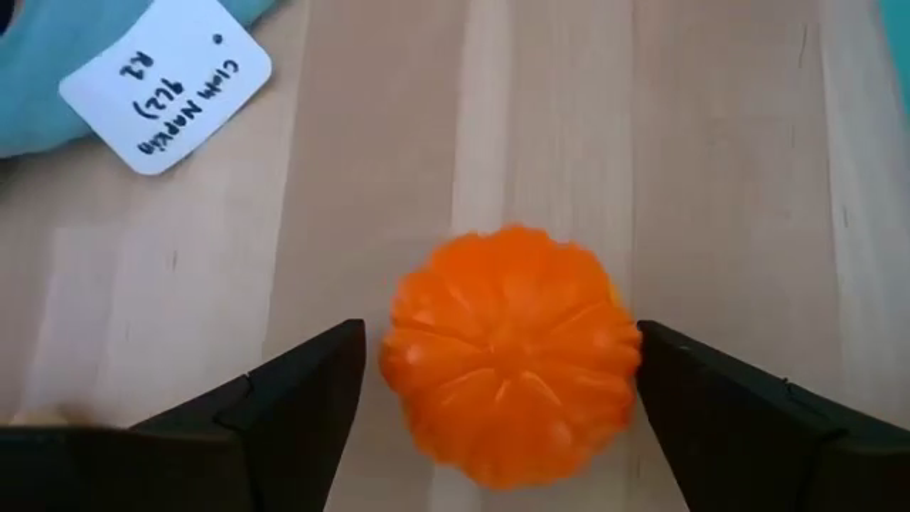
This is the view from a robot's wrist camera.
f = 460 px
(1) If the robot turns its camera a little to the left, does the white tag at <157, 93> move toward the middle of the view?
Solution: Yes
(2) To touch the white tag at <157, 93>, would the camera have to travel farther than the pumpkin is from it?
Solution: Yes
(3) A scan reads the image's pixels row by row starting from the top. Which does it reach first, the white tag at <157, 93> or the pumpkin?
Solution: The white tag
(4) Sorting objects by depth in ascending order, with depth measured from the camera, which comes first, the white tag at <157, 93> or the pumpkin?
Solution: The pumpkin
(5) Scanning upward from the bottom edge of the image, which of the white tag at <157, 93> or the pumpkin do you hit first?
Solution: The pumpkin
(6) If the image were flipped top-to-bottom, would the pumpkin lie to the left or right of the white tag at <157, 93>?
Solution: Right
